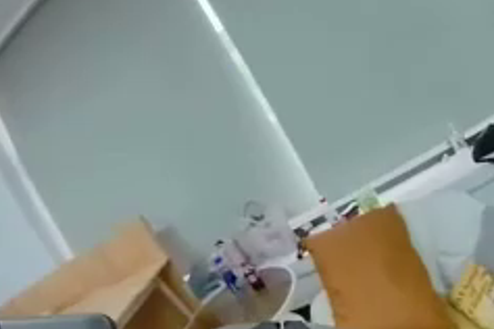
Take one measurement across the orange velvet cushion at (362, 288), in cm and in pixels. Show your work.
True span ≈ 33.9 cm
Opposite edges: (329, 301), (423, 267)
Apparent span = √((423 − 329)² + (301 − 267)²) = 100 px
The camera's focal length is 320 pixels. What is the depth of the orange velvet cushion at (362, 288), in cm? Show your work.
Distance = focal length × true span ÷ apparent span = 320 × 33.9 ÷ 100 = 108.5 cm
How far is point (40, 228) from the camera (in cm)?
180.8
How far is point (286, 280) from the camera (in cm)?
138.5
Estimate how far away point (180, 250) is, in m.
1.898
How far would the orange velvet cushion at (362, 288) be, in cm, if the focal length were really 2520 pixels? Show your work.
Distance = focal length × true span ÷ apparent span = 2520 × 33.9 ÷ 100 = 854.3 cm
